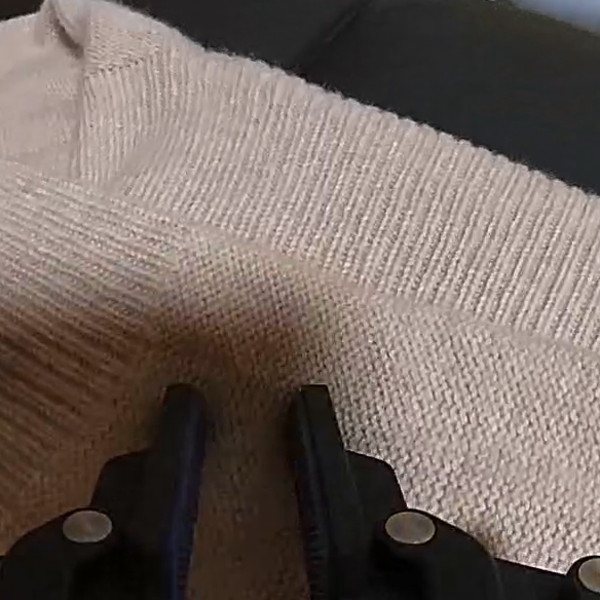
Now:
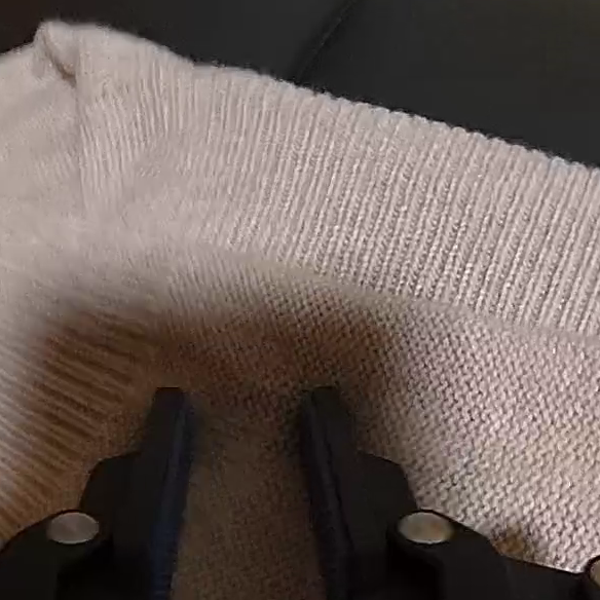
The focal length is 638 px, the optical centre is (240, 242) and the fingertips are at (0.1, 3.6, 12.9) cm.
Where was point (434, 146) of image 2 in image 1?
[441, 155]
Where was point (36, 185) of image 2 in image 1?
[32, 149]
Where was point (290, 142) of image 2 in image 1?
[300, 135]
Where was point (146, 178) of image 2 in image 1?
[148, 154]
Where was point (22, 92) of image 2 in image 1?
[21, 58]
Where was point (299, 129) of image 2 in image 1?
[309, 125]
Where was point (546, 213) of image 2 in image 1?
[546, 230]
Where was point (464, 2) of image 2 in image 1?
[466, 25]
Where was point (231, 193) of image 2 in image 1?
[238, 179]
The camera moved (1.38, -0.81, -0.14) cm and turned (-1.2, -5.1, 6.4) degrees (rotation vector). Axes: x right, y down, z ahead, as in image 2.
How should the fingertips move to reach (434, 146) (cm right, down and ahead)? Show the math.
Same point in image 1: (441, 155)
Lens distortion: small
Corrected for the turn = (441, 155) rotated by (1.2, 5.1, -6.4) degrees = (494, 112)
Parallax in x = 494 - 434 = 60 px
Pixels from centre = 494 - 240 = 254 px
Depth = (focal length * move right - pixels from centre * move ahead) / parallax = (638 * 1.38 - 254 * (-0.14)) / 60 = (880.44 - (-35.56)) / 60 = 916 / 60 = 15.3 cm
Right of the camera ~ 4.8 cm
Down from the camera ~ -2.4 cm
From the fingertips = (right, down, depth) - fingertips = (4.8, -2.4, 15.3) - (0.1, 3.6, 12.9) = (4.7, -6.0, 2.4) cm
Would the fingertips close on that exact spot? no
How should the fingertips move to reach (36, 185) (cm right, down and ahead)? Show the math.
Same point in image 1: (32, 149)
Lens distortion: small
Corrected for the turn = (32, 149) rotated by (1.2, 5.1, -6.4) degrees = (83, 158)
Parallax in x = 83 - 36 = 47 px
Pixels from centre = 83 - 240 = -157 px
Depth = (focal length * move right - pixels from centre * move ahead) / parallax = (638 * 1.38 - (-157) * (-0.14)) / 47 = (880.44 - 21.98) / 47 = 858.46 / 47 = 18.3 cm
Right of the camera ~ -6.1 cm
Down from the camera ~ -1.7 cm
From the fingertips = (right, down, depth) - fingertips = (-6.1, -1.7, 18.3) - (0.1, 3.6, 12.9) = (-6.2, -5.3, 5.4) cm
Would the fingertips close on that exact spot? no
